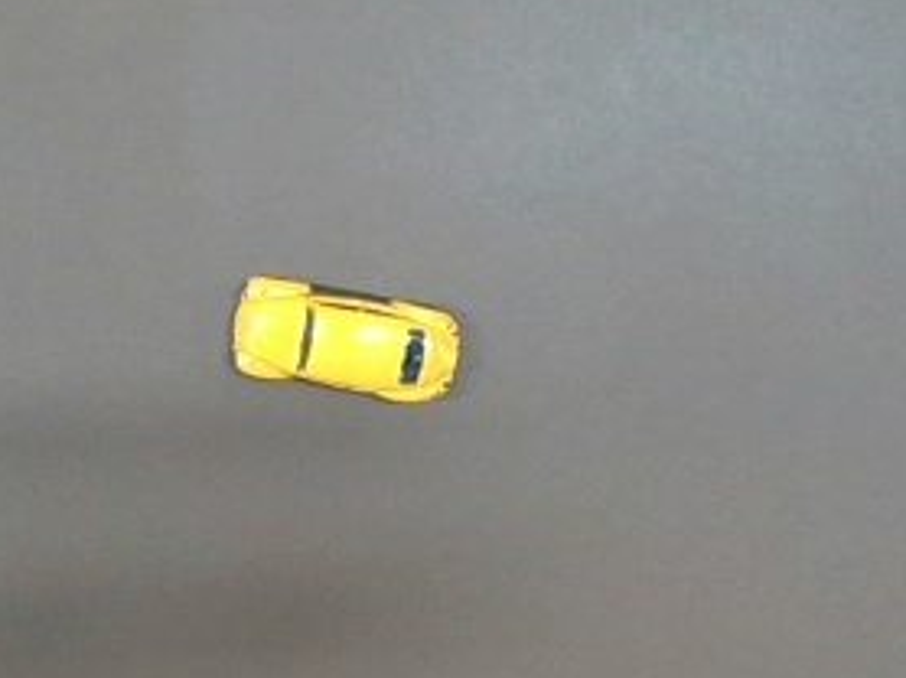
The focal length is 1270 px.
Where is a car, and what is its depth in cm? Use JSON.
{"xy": [347, 340], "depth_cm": 57.2}
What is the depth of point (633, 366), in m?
0.616
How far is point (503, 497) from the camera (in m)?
0.628
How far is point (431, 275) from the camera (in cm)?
61.1
